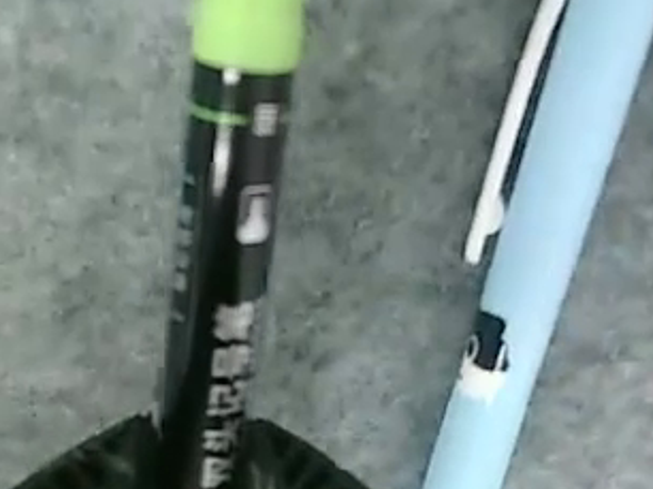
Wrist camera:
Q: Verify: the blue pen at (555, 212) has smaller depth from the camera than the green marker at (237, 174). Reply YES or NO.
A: NO
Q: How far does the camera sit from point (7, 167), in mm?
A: ~135 mm
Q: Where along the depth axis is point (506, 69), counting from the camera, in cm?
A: ~13.3 cm
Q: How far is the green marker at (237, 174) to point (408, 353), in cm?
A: ~5.2 cm
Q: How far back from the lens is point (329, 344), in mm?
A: ~147 mm
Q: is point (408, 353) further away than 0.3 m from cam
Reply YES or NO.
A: NO
